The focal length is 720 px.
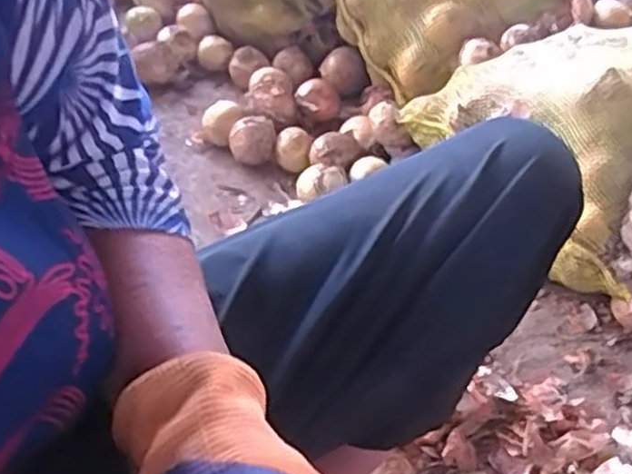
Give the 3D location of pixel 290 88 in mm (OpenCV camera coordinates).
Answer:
(-37, -241, 1221)

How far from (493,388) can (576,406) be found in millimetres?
96

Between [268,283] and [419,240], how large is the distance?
9.5cm

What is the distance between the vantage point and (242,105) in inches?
45.98

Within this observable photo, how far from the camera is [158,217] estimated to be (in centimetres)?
35.4

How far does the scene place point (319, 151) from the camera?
1.055 m

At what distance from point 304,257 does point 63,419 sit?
0.611 ft

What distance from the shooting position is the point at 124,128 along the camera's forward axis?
35.8 centimetres

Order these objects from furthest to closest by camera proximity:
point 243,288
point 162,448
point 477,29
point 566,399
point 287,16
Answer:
point 287,16
point 477,29
point 566,399
point 243,288
point 162,448

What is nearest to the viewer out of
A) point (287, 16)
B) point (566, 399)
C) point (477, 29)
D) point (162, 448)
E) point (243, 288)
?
point (162, 448)

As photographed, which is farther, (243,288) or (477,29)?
(477,29)

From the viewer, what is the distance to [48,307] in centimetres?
26.0

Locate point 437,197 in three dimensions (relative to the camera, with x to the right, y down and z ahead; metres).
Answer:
(0.078, -0.025, 0.451)

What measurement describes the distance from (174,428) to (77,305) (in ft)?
0.188

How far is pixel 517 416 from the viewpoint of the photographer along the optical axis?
0.754 metres

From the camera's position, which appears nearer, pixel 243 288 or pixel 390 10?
pixel 243 288

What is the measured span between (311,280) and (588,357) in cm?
53.2

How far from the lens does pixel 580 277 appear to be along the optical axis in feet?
2.758

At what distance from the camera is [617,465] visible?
2.234 feet

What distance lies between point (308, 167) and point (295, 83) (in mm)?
238

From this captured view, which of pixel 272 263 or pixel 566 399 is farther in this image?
pixel 566 399

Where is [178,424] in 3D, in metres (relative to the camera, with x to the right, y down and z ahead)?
(-0.051, 0.071, 0.274)

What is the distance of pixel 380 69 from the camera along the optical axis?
114.2cm
